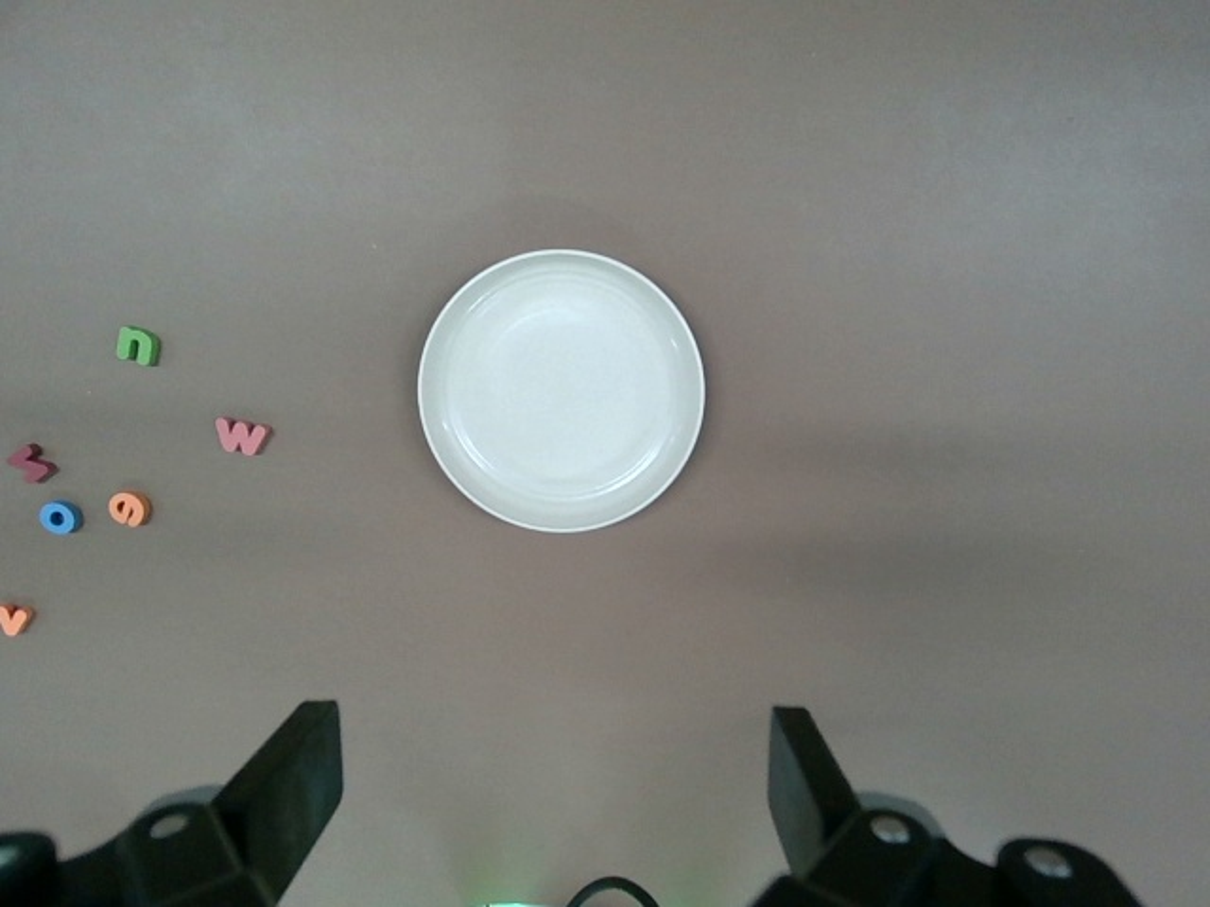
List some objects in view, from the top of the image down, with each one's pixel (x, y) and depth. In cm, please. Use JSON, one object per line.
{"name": "green letter n", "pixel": [142, 346], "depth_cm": 51.5}
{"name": "white plate", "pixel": [560, 390], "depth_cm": 52.6}
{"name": "pink letter w", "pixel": [244, 437], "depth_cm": 53.3}
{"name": "blue letter o", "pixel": [57, 516], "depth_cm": 54.8}

